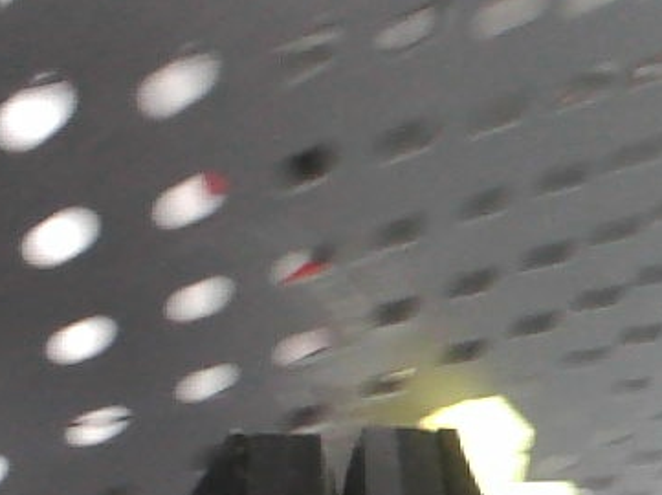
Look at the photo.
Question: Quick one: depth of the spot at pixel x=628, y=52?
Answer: Approximately 0.147 metres

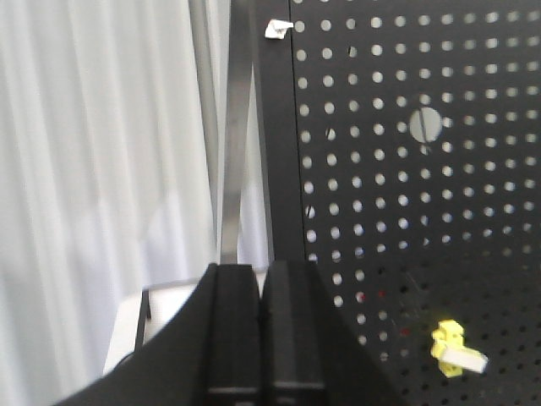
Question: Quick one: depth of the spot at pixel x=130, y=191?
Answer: Approximately 0.913 metres

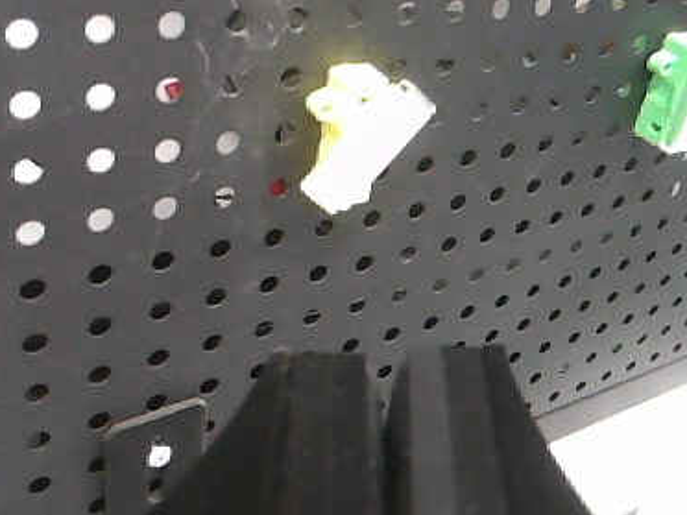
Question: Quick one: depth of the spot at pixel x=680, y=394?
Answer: Approximately 0.441 metres

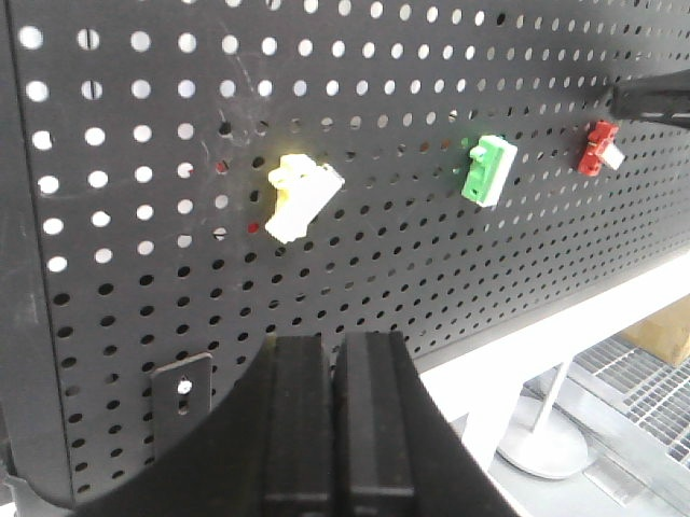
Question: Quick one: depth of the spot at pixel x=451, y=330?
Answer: Approximately 0.391 metres

